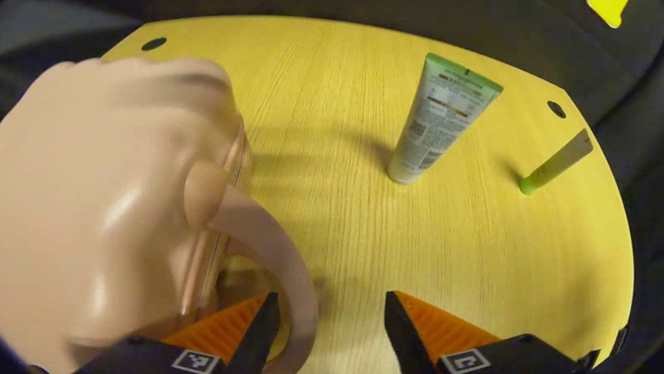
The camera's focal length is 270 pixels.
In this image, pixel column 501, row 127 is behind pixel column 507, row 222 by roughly 73 millimetres.
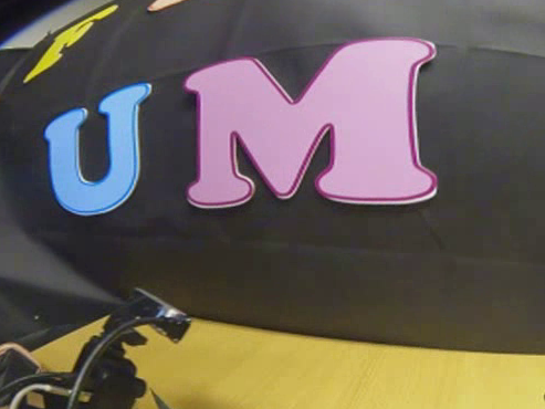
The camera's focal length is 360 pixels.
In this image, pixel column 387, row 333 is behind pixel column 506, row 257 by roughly 115 millimetres.
